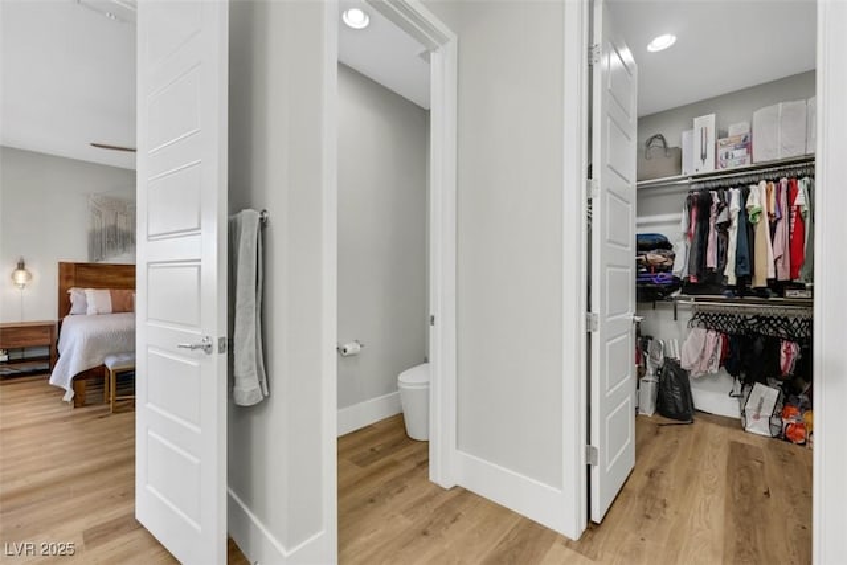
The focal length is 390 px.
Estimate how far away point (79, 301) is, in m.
4.562
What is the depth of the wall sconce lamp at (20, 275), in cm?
442.6
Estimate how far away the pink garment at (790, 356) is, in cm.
264.6
